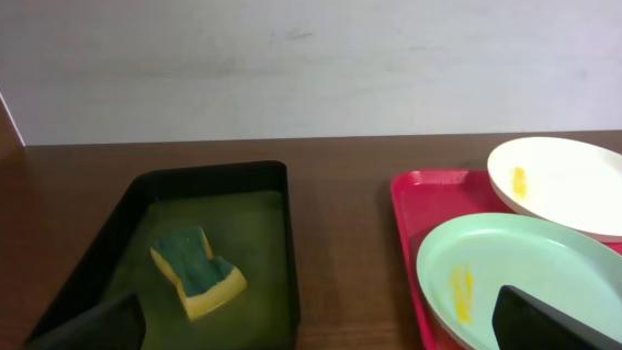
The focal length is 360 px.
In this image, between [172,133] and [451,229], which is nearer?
[451,229]

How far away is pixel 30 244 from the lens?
40.4 centimetres

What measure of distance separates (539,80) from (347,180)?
0.37 meters

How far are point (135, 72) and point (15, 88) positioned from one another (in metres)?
0.21

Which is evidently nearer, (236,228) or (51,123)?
(236,228)

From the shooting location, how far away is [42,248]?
396 mm

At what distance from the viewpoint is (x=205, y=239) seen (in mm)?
366

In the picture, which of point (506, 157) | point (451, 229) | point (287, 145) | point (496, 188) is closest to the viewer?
point (451, 229)

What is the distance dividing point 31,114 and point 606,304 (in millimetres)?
832

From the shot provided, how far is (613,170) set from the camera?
429 millimetres

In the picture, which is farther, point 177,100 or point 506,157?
point 177,100

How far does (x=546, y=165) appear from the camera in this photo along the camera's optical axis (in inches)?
18.03

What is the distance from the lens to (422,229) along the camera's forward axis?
0.38m

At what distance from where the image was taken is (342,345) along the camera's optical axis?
0.27m

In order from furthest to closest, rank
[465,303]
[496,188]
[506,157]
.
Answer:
1. [506,157]
2. [496,188]
3. [465,303]

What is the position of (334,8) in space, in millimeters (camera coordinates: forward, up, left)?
(527, 245, -34)

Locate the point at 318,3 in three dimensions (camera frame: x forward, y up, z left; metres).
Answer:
(0.526, 0.251, -0.012)

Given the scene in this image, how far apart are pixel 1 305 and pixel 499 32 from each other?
2.264 ft

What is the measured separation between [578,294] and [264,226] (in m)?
0.30

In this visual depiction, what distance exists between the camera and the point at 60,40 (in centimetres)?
56.3

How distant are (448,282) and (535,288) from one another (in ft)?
0.25

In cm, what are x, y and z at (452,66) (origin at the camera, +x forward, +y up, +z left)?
(56.0, 17.2, -22.5)

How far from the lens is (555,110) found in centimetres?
58.9
